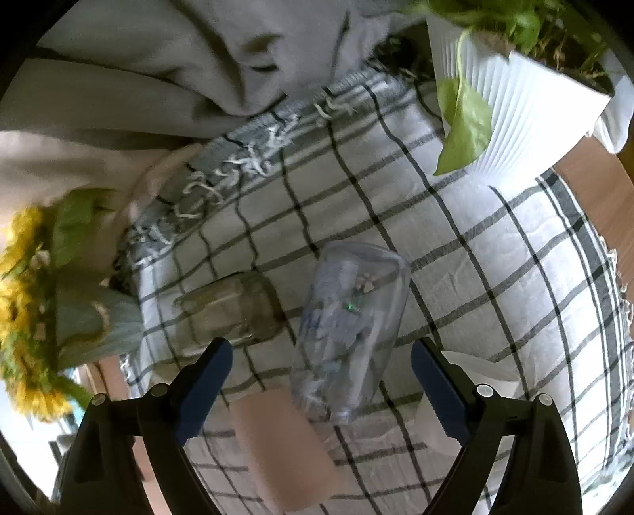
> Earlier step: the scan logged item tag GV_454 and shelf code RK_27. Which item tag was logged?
GV_454
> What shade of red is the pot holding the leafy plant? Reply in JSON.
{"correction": "the pot is not red", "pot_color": "white"}
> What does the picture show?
A gripper reaches over a checked cloth holding clear containers and cups, with a potted plant and yellow flowers nearby.
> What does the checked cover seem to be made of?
Woven fabric
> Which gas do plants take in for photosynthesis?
Carbon dioxide
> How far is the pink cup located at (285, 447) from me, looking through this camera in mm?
151 millimetres.
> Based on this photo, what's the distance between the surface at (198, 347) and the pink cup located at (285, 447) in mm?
169 millimetres.
